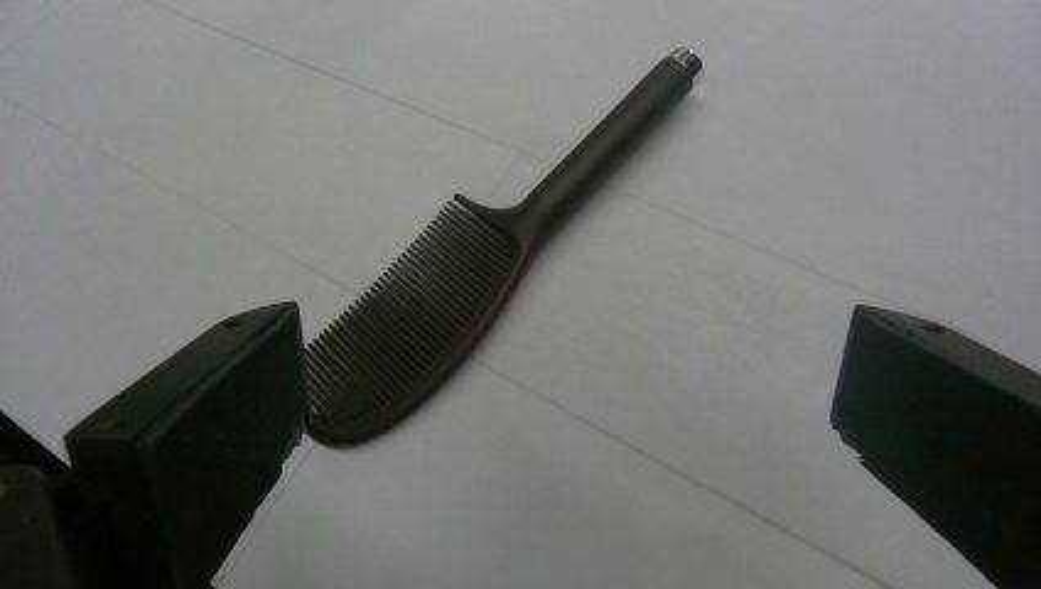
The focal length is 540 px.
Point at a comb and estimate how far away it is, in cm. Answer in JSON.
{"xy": [450, 300], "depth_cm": 20.6}
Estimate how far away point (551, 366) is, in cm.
19.7
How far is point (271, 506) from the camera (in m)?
0.185
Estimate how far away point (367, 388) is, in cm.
19.8
